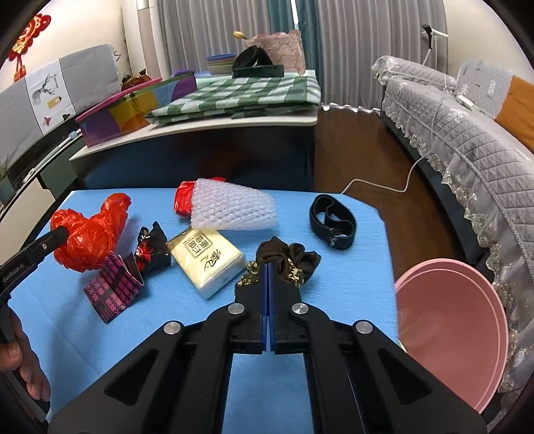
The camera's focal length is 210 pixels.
the tissue pack at (207, 260) est. width ... 5 cm
line length the tissue pack at (207, 260) to the blue mat at (350, 287) ... 13 cm
the dark scrunchie at (284, 260) z-depth ... 14 cm
